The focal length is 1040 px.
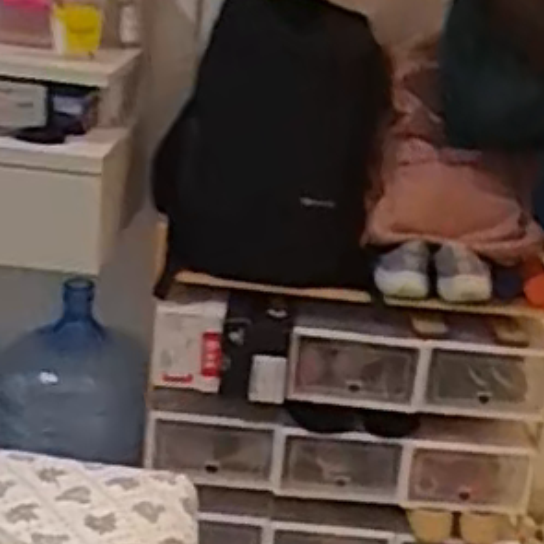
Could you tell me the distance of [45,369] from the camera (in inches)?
68.46

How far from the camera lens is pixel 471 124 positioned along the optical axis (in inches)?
61.14

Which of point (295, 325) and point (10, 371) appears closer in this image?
point (295, 325)

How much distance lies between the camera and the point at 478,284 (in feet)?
5.127

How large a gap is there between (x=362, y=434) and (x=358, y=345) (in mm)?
152

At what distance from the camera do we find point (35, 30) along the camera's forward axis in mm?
1427

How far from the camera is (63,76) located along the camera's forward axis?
1.486 metres

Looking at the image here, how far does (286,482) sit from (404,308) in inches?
13.71

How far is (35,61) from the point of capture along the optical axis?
58.29 inches

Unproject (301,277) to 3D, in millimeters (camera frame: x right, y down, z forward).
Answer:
(47, 9, 1658)

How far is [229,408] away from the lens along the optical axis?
1.638 metres

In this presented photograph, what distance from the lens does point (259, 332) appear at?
1.567 meters

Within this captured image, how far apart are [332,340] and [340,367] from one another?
4.4 centimetres

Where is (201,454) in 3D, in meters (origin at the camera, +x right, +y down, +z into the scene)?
(-0.109, 0.288, 1.675)

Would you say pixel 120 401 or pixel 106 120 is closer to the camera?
pixel 106 120

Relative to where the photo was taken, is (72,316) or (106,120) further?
(72,316)

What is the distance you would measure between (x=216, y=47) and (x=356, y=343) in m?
0.547

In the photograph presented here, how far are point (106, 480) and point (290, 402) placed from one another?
1.862 feet

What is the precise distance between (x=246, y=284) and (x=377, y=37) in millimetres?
420

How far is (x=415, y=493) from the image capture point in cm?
165.5

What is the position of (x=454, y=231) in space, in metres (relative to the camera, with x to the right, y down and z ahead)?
(0.285, -0.063, 1.614)
